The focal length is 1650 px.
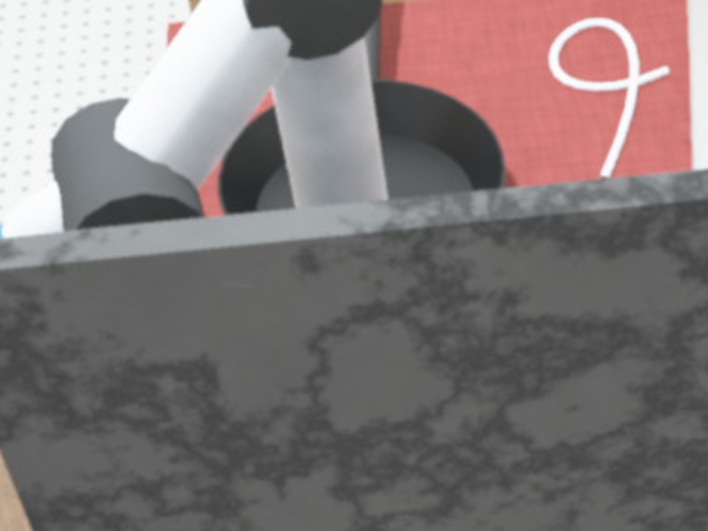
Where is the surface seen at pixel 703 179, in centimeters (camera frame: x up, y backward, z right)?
(3.9, -74.5, 15.9)

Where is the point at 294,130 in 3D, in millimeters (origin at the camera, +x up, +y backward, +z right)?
(79, -982, -34)

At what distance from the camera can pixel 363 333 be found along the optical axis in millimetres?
788

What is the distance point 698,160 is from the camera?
140.4 centimetres

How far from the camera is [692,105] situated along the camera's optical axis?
57.29 inches

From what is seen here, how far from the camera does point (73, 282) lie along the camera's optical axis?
0.75 meters

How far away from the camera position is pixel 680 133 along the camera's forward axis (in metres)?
1.45

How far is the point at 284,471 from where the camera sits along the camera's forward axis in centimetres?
86.0

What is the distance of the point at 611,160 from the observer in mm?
1421

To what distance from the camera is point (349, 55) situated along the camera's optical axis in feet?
3.11

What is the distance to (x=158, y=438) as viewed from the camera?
835 millimetres
